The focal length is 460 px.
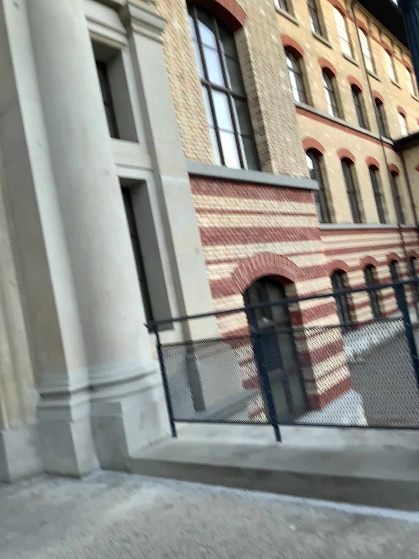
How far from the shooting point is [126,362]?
4.20 meters

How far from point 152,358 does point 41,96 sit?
2.67 meters

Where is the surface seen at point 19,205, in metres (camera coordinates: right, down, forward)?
(-1.80, -0.65, 4.42)

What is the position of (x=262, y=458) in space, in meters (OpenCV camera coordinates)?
(0.35, 1.21, 3.03)

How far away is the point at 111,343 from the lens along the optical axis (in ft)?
13.8

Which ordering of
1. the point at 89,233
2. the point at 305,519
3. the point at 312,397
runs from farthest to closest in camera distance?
the point at 89,233 → the point at 312,397 → the point at 305,519

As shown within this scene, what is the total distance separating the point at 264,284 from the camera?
336 centimetres

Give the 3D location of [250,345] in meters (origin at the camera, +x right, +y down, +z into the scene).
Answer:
(0.32, 0.53, 3.46)

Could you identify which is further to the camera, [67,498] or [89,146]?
[89,146]

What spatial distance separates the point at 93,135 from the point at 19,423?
9.09ft

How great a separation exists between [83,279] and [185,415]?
1513mm

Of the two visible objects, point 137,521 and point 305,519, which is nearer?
point 305,519

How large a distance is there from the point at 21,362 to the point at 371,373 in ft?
10.3

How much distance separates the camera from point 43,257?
4266 millimetres

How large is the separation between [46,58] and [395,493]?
14.7 ft

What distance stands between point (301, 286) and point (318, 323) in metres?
0.28

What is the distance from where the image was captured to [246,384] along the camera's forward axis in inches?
139

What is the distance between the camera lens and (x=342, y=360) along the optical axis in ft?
9.97

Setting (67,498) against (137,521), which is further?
(67,498)

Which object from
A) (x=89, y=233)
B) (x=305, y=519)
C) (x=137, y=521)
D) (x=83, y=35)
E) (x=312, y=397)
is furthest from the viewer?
(x=83, y=35)

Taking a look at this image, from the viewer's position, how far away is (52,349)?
14.0ft

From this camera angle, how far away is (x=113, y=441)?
3908mm

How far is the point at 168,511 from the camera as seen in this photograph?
9.52 ft
